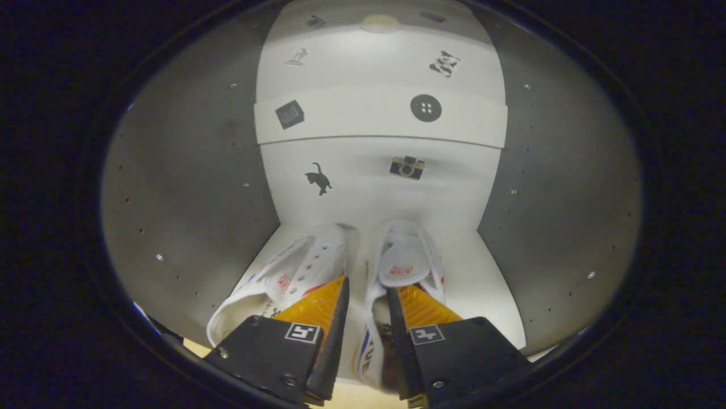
Q1. Can you tell me which is farther away, pixel (360,184) or pixel (313,124)?
A1. pixel (360,184)

Q2. Quick one: depth of the white back panel at (380,187)? In inches, please. Leave out the unit.
A2. 9.5

Q3. Which object, pixel (361,231) or pixel (514,233), has more distance to the camera?
A3. pixel (361,231)

Q4. How far away does pixel (342,175) sit from the point where this was shot? In inches, please. Leave out the unit.
A4. 9.3

Q5. Find the distance between pixel (357,249) and the camera. In inches, please. Leave out the unit.
A5. 9.9

Q6. Work out how far pixel (482,134) is from the camera's viewpoint. In inches, please. Leave out the unit.
A6. 7.3

Q7. Measure pixel (313,124) to the white back panel at (380,187), straight line. In inches, please. Leave out the unit.
A7. 5.0

